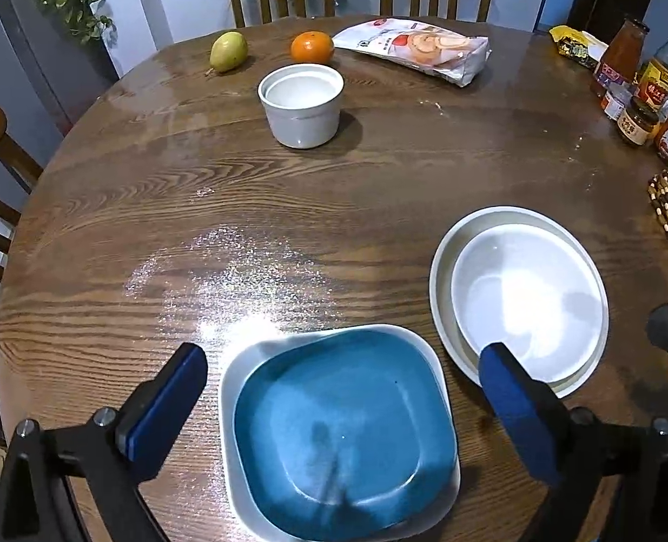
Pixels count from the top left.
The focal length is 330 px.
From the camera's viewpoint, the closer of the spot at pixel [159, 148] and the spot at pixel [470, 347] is the spot at pixel [470, 347].
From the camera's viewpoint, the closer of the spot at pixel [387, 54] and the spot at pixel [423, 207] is the spot at pixel [423, 207].
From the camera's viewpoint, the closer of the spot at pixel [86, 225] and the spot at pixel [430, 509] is the spot at pixel [430, 509].
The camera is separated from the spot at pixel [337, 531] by 16.0 cm.
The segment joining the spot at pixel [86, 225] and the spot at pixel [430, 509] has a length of 42.1 cm.
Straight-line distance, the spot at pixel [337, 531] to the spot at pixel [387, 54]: 51.6 cm.
